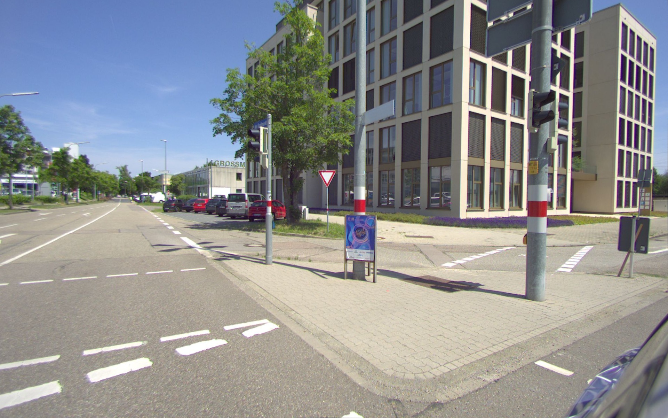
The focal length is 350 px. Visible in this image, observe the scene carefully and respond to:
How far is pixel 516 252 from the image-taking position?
1117 cm

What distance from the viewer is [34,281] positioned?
6336mm

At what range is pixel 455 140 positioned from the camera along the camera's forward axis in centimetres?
2340

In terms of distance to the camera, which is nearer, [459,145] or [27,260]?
[27,260]

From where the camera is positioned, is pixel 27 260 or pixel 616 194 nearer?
pixel 27 260

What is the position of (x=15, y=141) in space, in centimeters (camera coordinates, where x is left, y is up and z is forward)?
(2749, 529, 3019)

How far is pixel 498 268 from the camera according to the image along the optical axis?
8.25 metres

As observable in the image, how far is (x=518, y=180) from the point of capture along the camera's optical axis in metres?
28.0

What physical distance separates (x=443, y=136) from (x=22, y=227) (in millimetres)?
24982

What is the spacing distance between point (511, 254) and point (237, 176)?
2791 inches

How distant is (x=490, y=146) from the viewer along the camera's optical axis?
2477cm

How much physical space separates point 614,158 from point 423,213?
29.5 m

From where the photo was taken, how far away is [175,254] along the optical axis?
31.8 ft

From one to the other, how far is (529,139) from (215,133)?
2408 cm

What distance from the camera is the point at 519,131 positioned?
89.4ft

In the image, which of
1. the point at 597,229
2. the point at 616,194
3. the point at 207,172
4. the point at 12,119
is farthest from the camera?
the point at 207,172

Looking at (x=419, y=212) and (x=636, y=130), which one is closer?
(x=419, y=212)

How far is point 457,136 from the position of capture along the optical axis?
23.3m

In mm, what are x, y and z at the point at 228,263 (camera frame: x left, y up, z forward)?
(2446, -1352, 8367)

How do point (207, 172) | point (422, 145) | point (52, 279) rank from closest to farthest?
point (52, 279), point (422, 145), point (207, 172)

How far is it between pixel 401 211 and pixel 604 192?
95.7ft

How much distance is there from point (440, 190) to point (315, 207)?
49.6 feet

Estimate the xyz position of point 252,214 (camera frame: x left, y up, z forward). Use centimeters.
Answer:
(512, -57, 2283)
